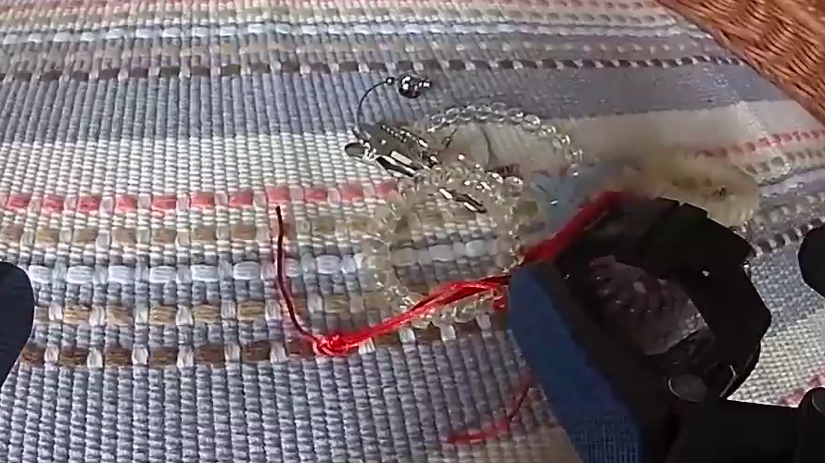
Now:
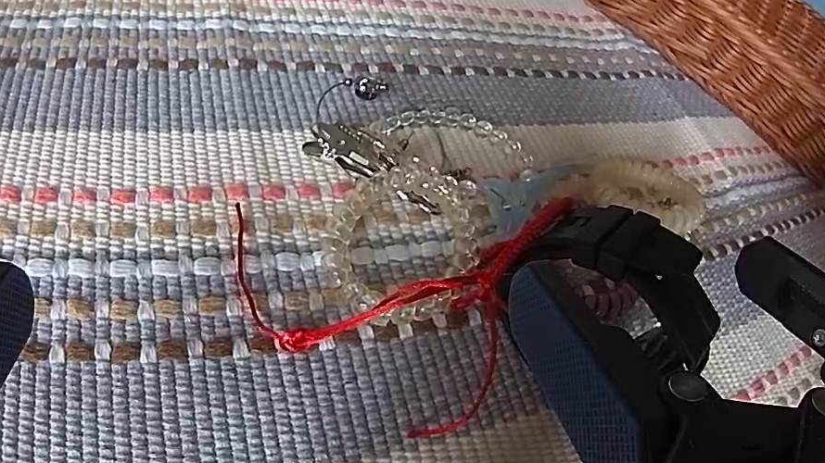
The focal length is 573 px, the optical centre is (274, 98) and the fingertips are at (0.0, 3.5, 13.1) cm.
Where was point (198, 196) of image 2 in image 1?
[239, 201]
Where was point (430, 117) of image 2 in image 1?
[476, 113]
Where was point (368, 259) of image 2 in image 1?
[411, 260]
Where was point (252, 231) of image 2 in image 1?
[293, 235]
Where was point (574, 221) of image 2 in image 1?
[619, 216]
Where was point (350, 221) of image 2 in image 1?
[392, 223]
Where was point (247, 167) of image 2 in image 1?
[289, 170]
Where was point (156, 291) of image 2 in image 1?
[194, 296]
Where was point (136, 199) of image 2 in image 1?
[177, 205]
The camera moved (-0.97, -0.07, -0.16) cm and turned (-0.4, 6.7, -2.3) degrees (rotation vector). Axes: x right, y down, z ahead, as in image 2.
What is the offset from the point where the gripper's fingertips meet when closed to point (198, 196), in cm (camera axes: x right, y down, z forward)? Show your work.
Match in image 1: (239, 201)
Lens distortion: small
With the camera's turn undone = (239, 201) rotated by (0.4, -6.7, 2.3) degrees = (167, 195)
Shift in x = 167 - 198 = -31 px
Pixels from centre = 167 - 274 = -107 px
Depth = (focal length * move right - pixels from centre * move ahead) / shift = (573 * (-0.97) - (-107) * (-0.16)) / (-31) = (-555.81 - 17.12) / (-31) = -572.93 / (-31) = 18.5 cm
Right of the camera = (x - centre x) * depth / focal length = (198 - 274) * 18.5 / 573 = -2.5 cm
Down from the camera = (y - centre y) * depth / focal length = (196 - 98) * 18.5 / 573 = 3.2 cm
Offset = (right, down, depth) - fingertips = (-2.5, 3.2, 18.5) - (0.0, 3.5, 13.1) = (-2.5, -0.3, 5.4) cm
Would closing now pinch that exact spot? no
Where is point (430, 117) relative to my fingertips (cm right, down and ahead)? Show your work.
Match in image 1: (476, 113)
Lens distortion: too large to triangulate
Depth by eye: about 24.0 cm
Right of the camera: about 6.7 cm
Down from the camera: about 0.8 cm
Offset = (right, down, depth) - fingertips = (6.7, 0.8, 24.0) - (0.0, 3.5, 13.1) = (6.7, -2.7, 10.9) cm
Would closing now pinch that exact spot? no
